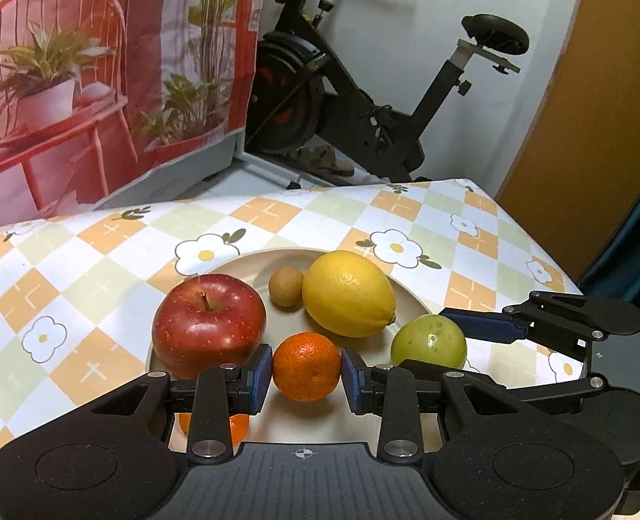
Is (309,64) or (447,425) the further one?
(309,64)

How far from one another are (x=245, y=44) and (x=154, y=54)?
358mm

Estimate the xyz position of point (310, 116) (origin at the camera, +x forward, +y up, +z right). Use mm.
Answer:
(1119, 534, -32)

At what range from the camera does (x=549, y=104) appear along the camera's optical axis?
500mm

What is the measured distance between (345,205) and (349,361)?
0.255 meters

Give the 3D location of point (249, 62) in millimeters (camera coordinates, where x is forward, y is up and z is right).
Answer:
(952, 686, -233)

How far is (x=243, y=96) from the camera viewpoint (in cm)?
103.4

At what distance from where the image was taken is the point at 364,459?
2.21 inches

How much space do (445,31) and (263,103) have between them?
764 mm

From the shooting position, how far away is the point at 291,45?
960 mm

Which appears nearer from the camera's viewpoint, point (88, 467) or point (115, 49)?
point (88, 467)

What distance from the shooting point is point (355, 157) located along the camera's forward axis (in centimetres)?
115.4

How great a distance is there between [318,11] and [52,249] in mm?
1106

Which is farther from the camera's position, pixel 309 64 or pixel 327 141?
pixel 327 141

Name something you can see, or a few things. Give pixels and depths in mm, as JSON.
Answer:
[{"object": "red apple", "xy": [208, 325], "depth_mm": 151}, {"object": "yellow lemon", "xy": [348, 292], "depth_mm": 197}, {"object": "cream plate", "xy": [242, 264], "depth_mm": 230}, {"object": "tangerine", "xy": [307, 367], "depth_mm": 140}, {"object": "small brown fruit", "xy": [286, 287], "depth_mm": 227}, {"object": "green fruit", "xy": [429, 341], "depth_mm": 170}]

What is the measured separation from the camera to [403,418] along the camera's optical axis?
6.8 centimetres

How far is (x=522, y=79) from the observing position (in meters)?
0.889

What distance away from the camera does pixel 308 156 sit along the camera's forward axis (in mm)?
1296
